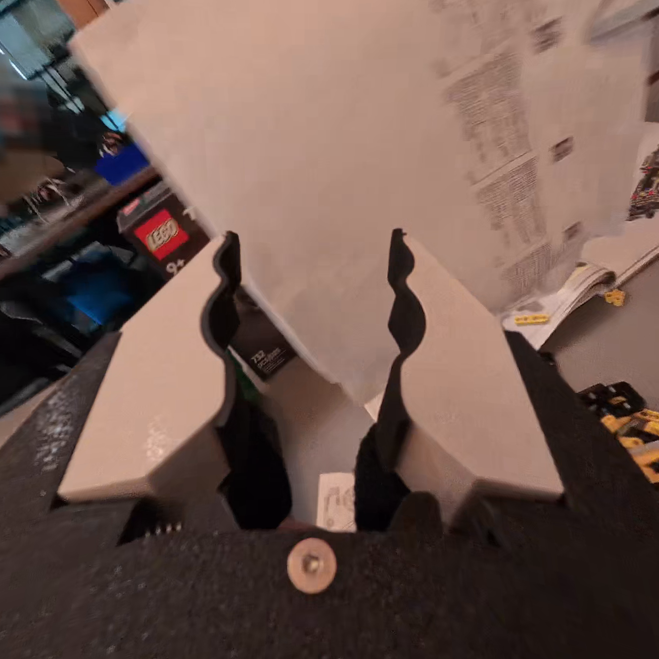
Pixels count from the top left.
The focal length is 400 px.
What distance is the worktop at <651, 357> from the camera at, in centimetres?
35.3 centimeters.

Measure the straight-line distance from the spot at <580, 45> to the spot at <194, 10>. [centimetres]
16.5 centimeters.

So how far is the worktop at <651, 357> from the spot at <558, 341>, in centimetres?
7.0 centimeters.

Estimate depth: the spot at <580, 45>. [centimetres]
16.8 centimeters.

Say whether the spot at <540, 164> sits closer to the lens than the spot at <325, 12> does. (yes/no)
No.

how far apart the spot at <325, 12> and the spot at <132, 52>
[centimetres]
7.6 centimeters.

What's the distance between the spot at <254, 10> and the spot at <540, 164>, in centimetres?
15.5 centimeters.

